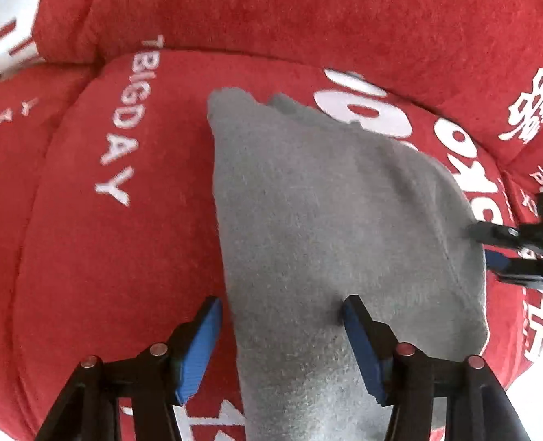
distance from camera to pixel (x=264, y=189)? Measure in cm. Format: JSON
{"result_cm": 14.5}
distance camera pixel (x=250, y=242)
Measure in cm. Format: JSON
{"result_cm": 13.6}
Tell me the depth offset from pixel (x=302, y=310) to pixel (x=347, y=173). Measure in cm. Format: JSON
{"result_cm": 4.5}
